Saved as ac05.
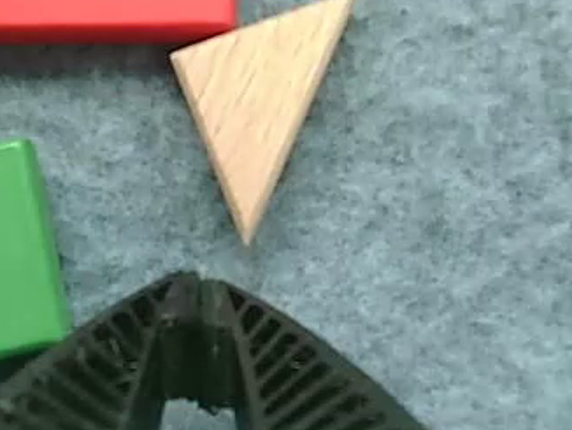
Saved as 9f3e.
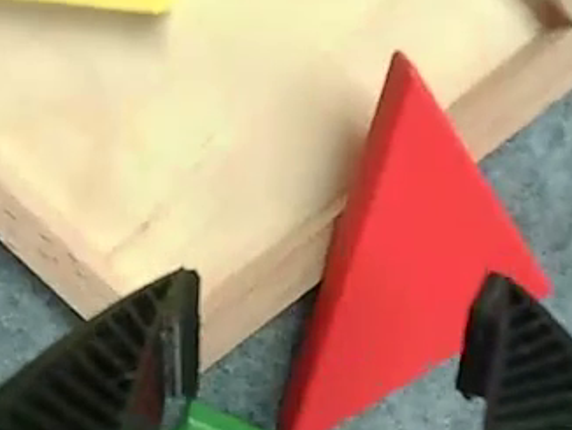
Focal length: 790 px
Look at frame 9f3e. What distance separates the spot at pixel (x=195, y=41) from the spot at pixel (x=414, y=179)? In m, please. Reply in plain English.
roughly 0.049 meters

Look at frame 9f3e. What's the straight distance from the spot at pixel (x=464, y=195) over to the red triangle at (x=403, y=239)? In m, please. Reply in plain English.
Just about 0.014 meters.

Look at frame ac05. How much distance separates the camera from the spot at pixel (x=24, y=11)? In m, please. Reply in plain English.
0.130 meters, roughly.

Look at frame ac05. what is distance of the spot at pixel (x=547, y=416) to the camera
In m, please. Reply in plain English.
I'd estimate 0.139 meters.

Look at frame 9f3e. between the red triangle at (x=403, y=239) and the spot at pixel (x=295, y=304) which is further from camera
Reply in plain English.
The spot at pixel (x=295, y=304) is further.

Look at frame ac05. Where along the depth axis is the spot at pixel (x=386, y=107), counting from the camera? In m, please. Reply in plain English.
0.141 meters, roughly.

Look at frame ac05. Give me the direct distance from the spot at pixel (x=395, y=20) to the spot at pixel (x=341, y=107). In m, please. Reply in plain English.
About 0.019 meters, straight-line.

